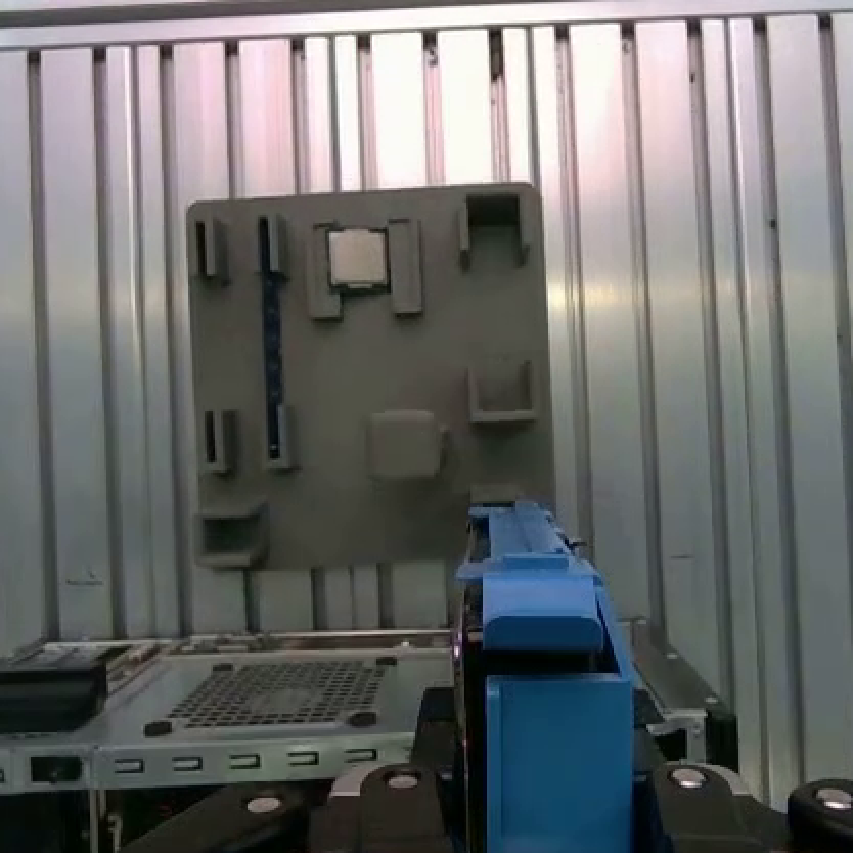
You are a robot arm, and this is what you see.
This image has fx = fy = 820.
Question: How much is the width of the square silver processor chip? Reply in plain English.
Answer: Around 3.1 cm, I'd say.

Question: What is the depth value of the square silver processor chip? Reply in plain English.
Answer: It's roughly 46.7 cm from the lens.

